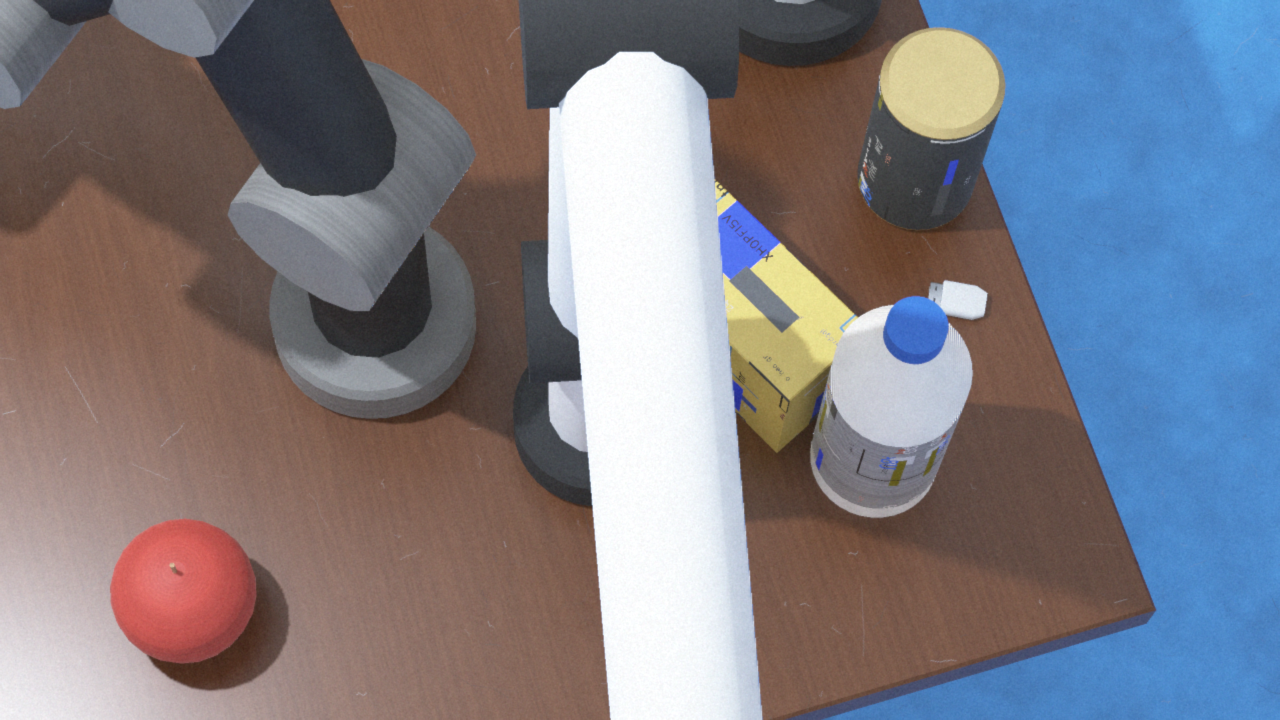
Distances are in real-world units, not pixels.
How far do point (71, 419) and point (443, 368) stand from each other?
205 millimetres

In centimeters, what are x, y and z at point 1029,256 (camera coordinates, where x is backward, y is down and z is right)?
(-217.3, -8.4, 31.8)

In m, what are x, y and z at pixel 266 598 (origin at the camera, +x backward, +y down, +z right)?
(-1.407, 0.126, -0.197)

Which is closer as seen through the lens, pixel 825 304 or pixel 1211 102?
pixel 825 304

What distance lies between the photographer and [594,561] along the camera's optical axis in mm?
1420

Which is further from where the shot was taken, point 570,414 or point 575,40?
point 570,414

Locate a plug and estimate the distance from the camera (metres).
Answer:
[959, 299], 1.475 metres

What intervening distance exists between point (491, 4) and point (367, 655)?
0.393 metres

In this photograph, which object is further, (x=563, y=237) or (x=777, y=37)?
(x=777, y=37)

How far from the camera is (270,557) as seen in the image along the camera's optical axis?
1415mm

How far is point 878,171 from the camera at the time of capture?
1455 millimetres

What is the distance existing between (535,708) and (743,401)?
0.649 ft

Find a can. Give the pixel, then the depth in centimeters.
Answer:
(929, 127), 138.6 centimeters

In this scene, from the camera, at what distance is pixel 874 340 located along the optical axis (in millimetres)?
1300

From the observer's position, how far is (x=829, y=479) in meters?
1.415

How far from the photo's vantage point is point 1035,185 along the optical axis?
7.210 ft

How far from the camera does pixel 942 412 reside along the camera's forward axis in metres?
1.311

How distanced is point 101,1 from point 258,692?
0.415 metres

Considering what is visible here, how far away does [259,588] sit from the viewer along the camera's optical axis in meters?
1.408
